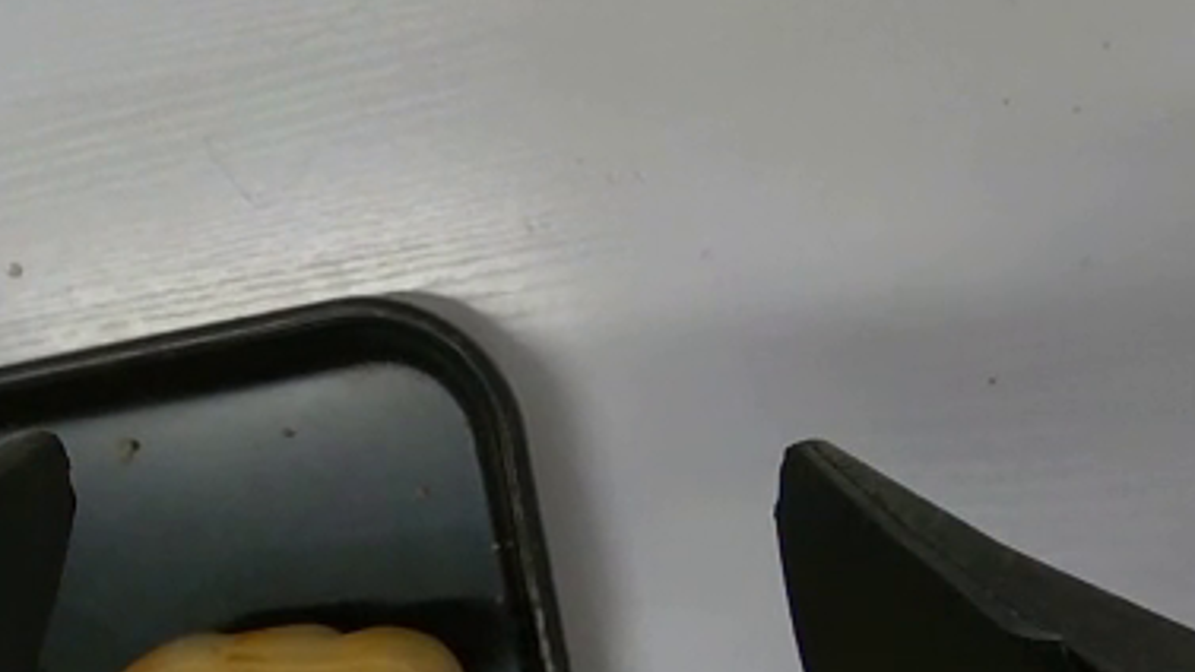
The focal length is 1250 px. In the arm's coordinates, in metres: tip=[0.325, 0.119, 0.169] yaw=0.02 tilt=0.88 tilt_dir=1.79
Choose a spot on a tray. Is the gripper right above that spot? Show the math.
Tray: at (321, 461)
Where the gripper would land: (597, 380)
Offset right in the image ≈ -0.068 m
Offset up in the image ≈ -0.022 m
Image right, in the arm's axes = (cos(yaw), sin(yaw)) = (cos(0.02), sin(0.02)) = (1.000, 0.020)
Image up, in the arm's axes = (-sin(yaw), cos(yaw)) = (-0.020, 1.000)
Move = offset right × image right + offset up × image up = -0.068 × (1.000, 0.020) + (-0.022) × (-0.020, 1.000) = (-0.068, -0.023) m
New position = tip + move = (0.325, 0.119) + (-0.068, -0.023) = (0.257, 0.096) m
Length of the move = √((-0.068)² + (-0.023)²) = 0.072 m
Lined up (within 0.02 m)? 0.072 ≥ 0.02, so no
